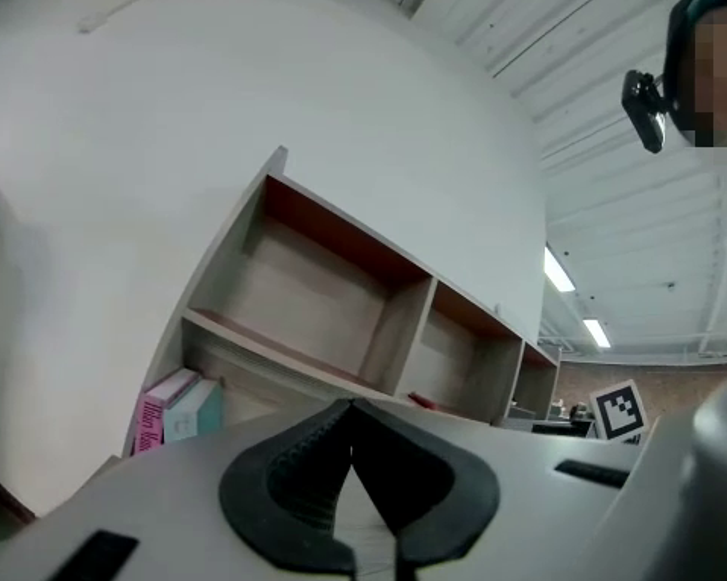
**Along the viewing direction, how far away is the point at (166, 234)?**
The camera is 0.311 m from the point at (166, 234).

**Find the distance between the point at (324, 126) and the camera.**
0.469 m or so.

**the point at (324, 93) vs the point at (204, 161), which is further away**
The point at (324, 93) lies farther out.

**What's the difference between how far the point at (245, 105) is and how far the point at (181, 316) is from the camera?**
Something like 0.174 m.

**i need the depth for the point at (301, 317)**
That's 0.406 m.

**What is the direct line distance between the point at (245, 105) and the point at (204, 161)?**
0.178 m or so.

